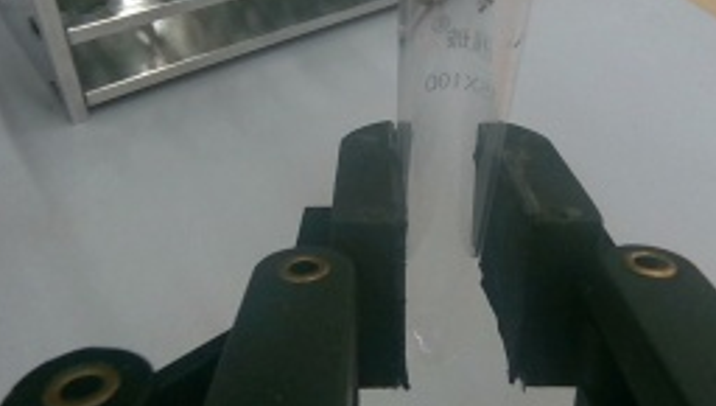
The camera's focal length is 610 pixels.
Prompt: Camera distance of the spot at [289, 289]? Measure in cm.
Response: The depth of the spot at [289, 289] is 7.0 cm.

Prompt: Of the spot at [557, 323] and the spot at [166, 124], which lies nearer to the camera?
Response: Of the spot at [557, 323] and the spot at [166, 124], nearest the camera position is the spot at [557, 323].

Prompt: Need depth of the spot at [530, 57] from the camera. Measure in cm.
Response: From the viewpoint of this photo, the spot at [530, 57] is 30.9 cm away.

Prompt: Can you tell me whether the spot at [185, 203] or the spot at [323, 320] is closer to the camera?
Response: Between the spot at [185, 203] and the spot at [323, 320], the lens is nearest to the spot at [323, 320].

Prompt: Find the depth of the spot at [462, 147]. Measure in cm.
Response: The distance between the lens and the spot at [462, 147] is 7.9 cm.

